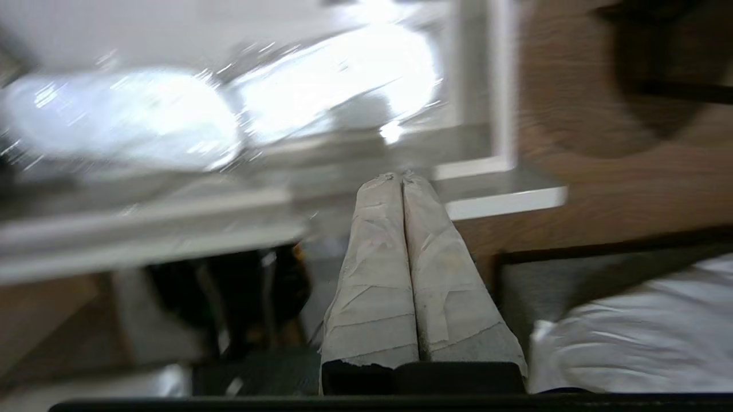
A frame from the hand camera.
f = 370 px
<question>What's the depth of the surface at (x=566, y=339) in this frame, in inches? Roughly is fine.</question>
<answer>Approx. 25 in</answer>
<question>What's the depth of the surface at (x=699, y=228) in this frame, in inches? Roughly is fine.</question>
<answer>Approx. 37 in</answer>
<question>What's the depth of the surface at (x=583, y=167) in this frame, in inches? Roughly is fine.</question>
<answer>Approx. 35 in</answer>
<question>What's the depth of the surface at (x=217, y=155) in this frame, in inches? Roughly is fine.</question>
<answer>Approx. 17 in</answer>
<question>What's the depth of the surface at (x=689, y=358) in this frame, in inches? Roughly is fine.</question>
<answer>Approx. 21 in</answer>
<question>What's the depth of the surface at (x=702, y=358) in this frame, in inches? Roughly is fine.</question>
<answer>Approx. 21 in</answer>
